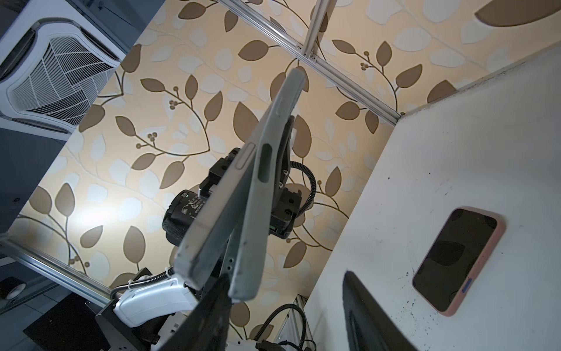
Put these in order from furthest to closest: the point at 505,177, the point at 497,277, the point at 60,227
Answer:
the point at 60,227 > the point at 505,177 > the point at 497,277

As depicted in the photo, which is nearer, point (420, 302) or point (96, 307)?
point (420, 302)

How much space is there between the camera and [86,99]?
1773mm

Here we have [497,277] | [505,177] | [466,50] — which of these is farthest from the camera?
[466,50]

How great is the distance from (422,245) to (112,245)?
89.3 cm

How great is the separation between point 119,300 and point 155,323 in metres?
0.08

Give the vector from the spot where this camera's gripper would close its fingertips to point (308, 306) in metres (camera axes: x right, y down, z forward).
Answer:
(0.065, 0.350, 0.528)

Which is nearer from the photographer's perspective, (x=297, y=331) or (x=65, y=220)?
(x=297, y=331)

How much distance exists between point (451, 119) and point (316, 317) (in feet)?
1.97

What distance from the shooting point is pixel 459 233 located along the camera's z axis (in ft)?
1.02

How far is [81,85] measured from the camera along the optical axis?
66.27 inches

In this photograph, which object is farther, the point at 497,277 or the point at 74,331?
the point at 74,331

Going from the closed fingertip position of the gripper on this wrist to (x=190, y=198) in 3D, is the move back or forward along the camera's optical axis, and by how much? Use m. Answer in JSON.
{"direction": "forward", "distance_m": 0.164}

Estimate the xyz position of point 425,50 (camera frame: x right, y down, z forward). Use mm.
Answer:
(351, -287, 502)

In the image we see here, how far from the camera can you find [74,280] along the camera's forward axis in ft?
2.04

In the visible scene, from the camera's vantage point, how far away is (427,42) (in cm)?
48.3

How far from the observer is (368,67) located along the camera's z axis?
65.6cm

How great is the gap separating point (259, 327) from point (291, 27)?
1.00 m

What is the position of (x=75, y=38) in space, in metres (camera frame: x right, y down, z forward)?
(-1.613, -0.936, 1.491)

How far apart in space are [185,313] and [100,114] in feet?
2.24

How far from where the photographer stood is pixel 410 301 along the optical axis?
336mm

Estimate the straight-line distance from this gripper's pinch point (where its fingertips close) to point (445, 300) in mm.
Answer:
317

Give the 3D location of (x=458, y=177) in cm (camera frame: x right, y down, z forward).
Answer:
(32.7, 1.1, 37.9)

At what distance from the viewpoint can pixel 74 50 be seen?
1.53m

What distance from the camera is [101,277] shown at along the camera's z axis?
648 mm

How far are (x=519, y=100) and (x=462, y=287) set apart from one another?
1.063 feet

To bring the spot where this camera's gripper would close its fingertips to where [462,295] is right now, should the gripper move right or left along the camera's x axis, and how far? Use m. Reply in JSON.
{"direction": "right", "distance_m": 0.242}
